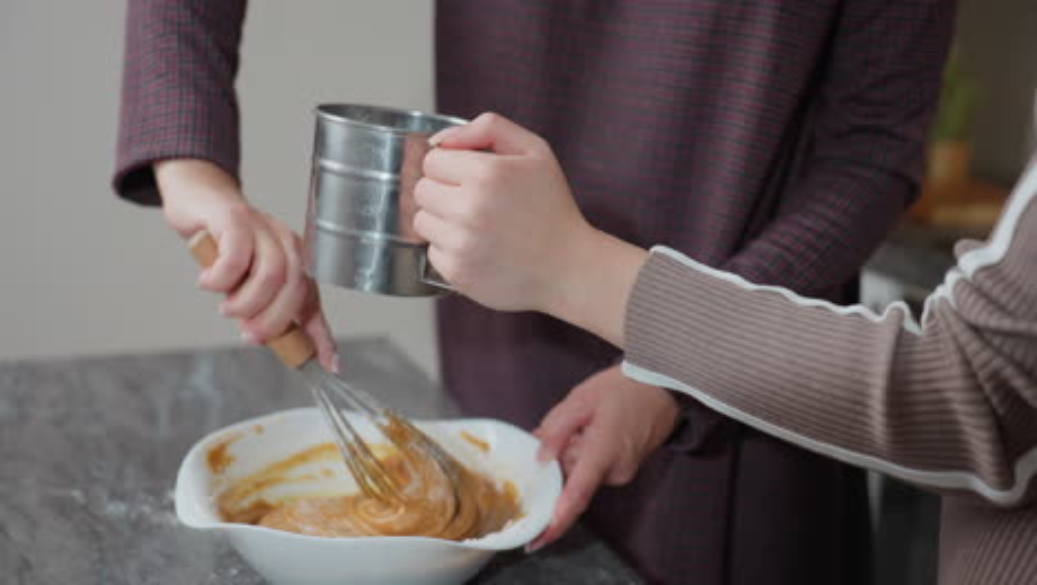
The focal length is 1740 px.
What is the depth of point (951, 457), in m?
0.926
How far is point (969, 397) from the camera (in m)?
0.888
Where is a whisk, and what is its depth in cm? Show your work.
Position in the image: (353, 402)
Edge pixels: (189, 242), (455, 499)
Size in pixels = √((455 − 189)² + (499 − 242)²) = 370 px
Actual size ≈ 24.0 cm
Depth = focal length × actual size / size in pixels = 1740 × 24.0 / 370 = 112.9 cm
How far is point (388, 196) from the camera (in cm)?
97.2
